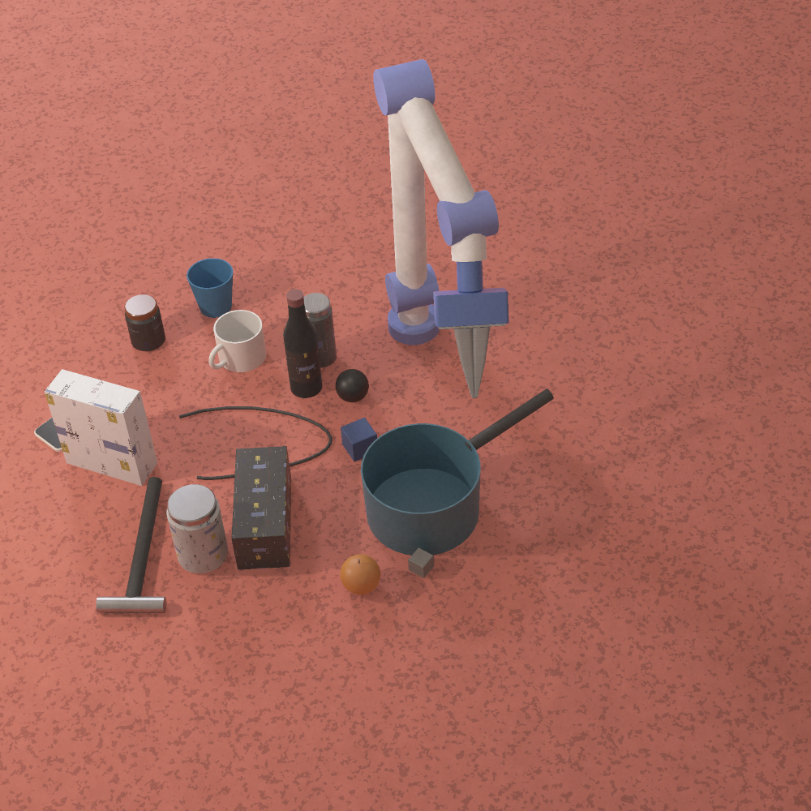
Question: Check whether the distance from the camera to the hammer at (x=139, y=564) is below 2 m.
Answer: no

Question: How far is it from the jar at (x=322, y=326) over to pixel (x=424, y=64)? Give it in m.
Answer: about 0.54 m

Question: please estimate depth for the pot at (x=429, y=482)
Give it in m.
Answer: about 2.58 m

